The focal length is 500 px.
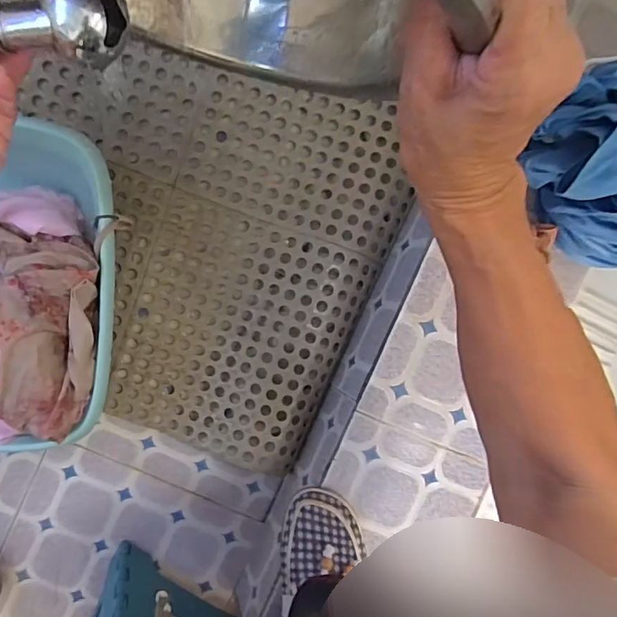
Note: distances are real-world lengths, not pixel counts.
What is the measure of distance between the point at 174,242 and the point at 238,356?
0.517 feet

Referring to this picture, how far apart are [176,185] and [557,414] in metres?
0.448

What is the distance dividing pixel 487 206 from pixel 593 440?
15.7 centimetres

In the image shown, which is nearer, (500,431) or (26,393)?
(500,431)

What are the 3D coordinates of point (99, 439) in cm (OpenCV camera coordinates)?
(-26.1, 16.3, 57.9)

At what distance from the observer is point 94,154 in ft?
1.472

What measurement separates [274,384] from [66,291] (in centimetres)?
26.6

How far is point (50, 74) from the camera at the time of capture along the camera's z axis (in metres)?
0.544

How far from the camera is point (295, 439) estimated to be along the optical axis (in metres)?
0.612

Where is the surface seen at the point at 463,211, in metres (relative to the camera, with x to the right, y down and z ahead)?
(0.081, -0.052, 0.301)

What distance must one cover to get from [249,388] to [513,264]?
35.9 centimetres

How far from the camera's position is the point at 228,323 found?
1.999ft

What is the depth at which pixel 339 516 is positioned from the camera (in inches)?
20.73

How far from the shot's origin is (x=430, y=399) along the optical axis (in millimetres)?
578

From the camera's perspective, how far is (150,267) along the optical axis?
586mm

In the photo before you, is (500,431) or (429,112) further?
(500,431)

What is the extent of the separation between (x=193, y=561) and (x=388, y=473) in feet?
0.929

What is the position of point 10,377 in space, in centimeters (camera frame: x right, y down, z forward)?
(-27.5, 6.3, 41.7)

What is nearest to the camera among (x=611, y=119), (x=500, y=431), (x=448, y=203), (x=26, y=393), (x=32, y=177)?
(x=448, y=203)

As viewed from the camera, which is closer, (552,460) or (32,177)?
(552,460)

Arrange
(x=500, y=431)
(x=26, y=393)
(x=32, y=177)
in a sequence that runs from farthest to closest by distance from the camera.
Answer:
(x=32, y=177) > (x=26, y=393) > (x=500, y=431)

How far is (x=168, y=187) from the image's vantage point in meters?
0.581

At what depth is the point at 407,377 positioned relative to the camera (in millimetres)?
569
